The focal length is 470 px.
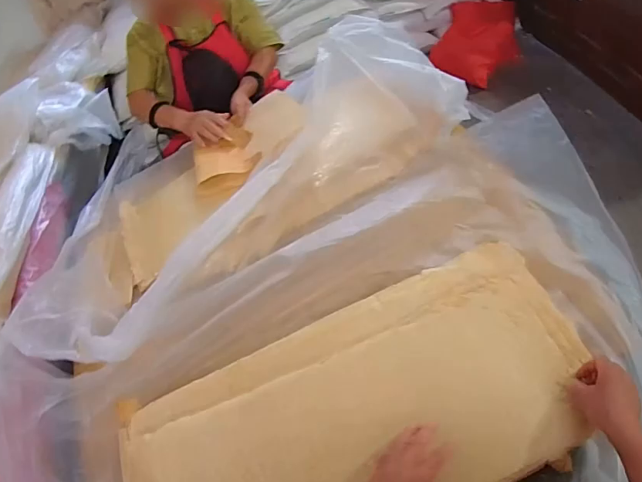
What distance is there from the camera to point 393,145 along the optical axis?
969 millimetres

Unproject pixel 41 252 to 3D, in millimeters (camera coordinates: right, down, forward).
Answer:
(-688, 4, 1019)

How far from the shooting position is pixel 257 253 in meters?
0.910

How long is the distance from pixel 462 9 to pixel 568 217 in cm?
179.6

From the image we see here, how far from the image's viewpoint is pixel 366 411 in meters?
0.608

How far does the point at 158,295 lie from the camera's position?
2.657 ft

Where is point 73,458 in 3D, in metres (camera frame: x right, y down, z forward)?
(-0.447, 0.358, 0.684)

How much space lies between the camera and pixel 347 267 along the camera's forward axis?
2.783 ft

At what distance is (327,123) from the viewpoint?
0.980m

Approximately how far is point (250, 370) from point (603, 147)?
1667 millimetres

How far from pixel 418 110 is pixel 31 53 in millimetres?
1896

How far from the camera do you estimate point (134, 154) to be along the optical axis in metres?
1.363

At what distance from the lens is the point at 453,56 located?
184.0cm

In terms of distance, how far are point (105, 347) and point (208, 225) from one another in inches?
11.39

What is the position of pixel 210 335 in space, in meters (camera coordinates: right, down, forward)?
(-0.196, 0.162, 0.806)

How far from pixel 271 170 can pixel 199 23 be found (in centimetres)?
68.6

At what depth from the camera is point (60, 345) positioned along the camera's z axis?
0.734 metres
